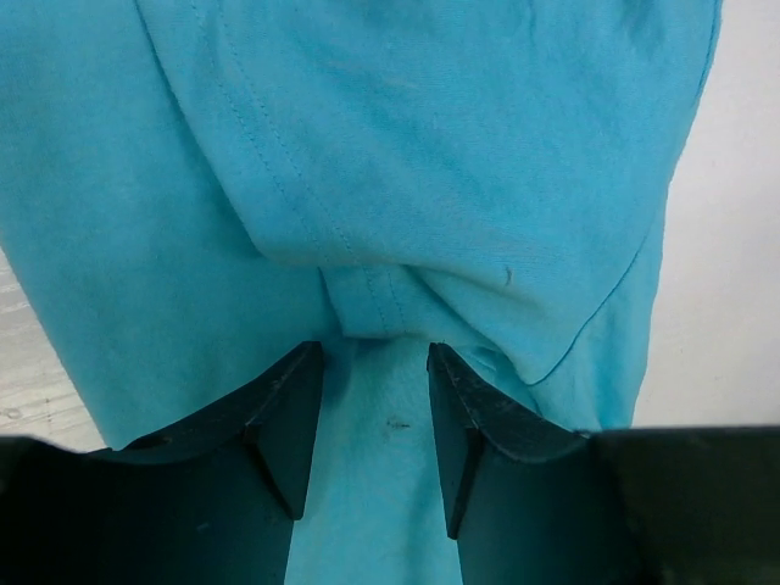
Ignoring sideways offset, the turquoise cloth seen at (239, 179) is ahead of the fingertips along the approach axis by 21 mm.
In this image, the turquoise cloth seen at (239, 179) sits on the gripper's left.
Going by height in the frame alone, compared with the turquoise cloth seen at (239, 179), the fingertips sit lower.
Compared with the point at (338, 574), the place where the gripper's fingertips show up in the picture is higher.
